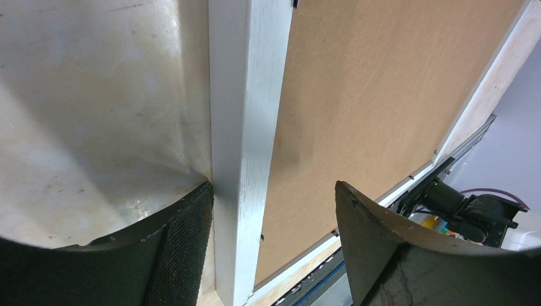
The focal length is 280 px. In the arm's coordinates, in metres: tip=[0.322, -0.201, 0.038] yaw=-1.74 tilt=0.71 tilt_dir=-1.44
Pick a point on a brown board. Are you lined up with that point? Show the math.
Brown board: at (389, 57)
Spot straight below the gripper: (250, 166)
Gap right in the image ≈ 0.114 m
Gap up in the image ≈ 0.042 m
Image right, in the arm's axes = (cos(yaw), sin(yaw)) = (cos(-1.74), sin(-1.74)) = (-0.168, -0.986)
Image up, in the arm's axes = (-sin(yaw), cos(yaw)) = (0.986, -0.168)
Move = gap right * image right + gap up * image up = 0.114 * (-0.168, -0.986) + 0.042 * (0.986, -0.168) = (0.022, -0.119) m
Goal = tip + move = (0.322, -0.201) + (0.022, -0.119) = (0.344, -0.320) m
Length of the move = sqrt(0.022^2 + (-0.119)^2) = 0.121 m
Lined up (within 0.02 m)? 0.121 >= 0.02, so no
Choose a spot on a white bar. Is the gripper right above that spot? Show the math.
White bar: at (249, 23)
Spot straight below the gripper: (250, 166)
Gap right in the image ≈ -0.013 m
Gap up in the image ≈ 0.085 m
Image right, in the arm's axes = (cos(yaw), sin(yaw)) = (cos(-1.74), sin(-1.74)) = (-0.168, -0.986)
Image up, in the arm's axes = (-sin(yaw), cos(yaw)) = (0.986, -0.168)
Move = gap right * image right + gap up * image up = -0.013 * (-0.168, -0.986) + 0.085 * (0.986, -0.168) = (0.086, -0.001) m
Goal = tip + move = (0.322, -0.201) + (0.086, -0.001) = (0.408, -0.202) m
Length of the move = sqrt(0.086^2 + (-0.001)^2) = 0.086 m
Lined up (within 0.02 m)? 0.086 >= 0.02, so no
